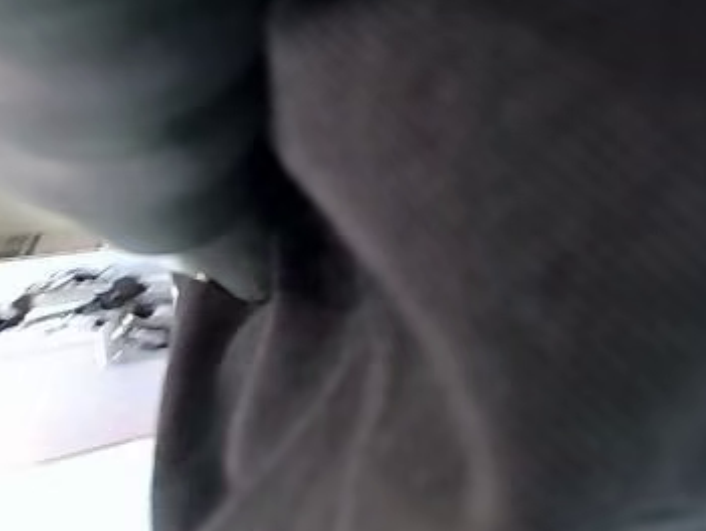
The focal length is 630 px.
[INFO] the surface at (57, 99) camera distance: 0.07 metres
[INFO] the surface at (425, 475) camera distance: 0.07 metres
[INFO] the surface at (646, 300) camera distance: 0.06 metres
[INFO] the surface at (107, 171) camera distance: 0.08 metres
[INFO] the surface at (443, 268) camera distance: 0.06 metres
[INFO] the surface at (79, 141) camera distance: 0.07 metres
